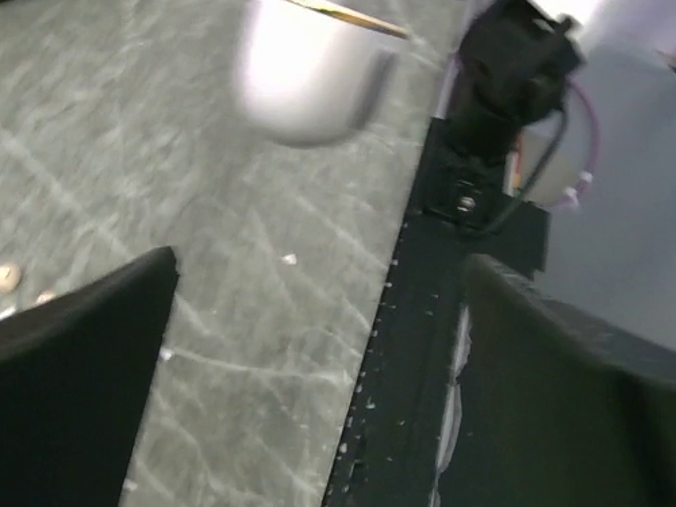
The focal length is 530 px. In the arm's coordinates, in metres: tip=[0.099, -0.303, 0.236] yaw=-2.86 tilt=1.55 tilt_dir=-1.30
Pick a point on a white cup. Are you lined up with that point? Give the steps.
White cup: pixel (310, 62)
Spot straight below the gripper: (320, 263)
Gap right in the picture ~ -0.013 m
Gap up in the picture ~ 0.001 m
Picture right, in the arm's axes = (cos(yaw), sin(yaw)) = (cos(-2.86), sin(-2.86)) = (-0.961, -0.278)
Picture up, in the arm's axes = (-sin(yaw), cos(yaw)) = (0.278, -0.961)
Move = gap right * picture right + gap up * picture up = -0.013 * (-0.961, -0.278) + 0.001 * (0.278, -0.961) = (0.013, 0.003) m
New position = tip + move = (0.099, -0.303) + (0.013, 0.003) = (0.112, -0.300) m
Distance to move = sqrt(0.013**2 + 0.003**2) = 0.013 m
Lined up (within 0.02 m)? 0.013 < 0.02, so yes
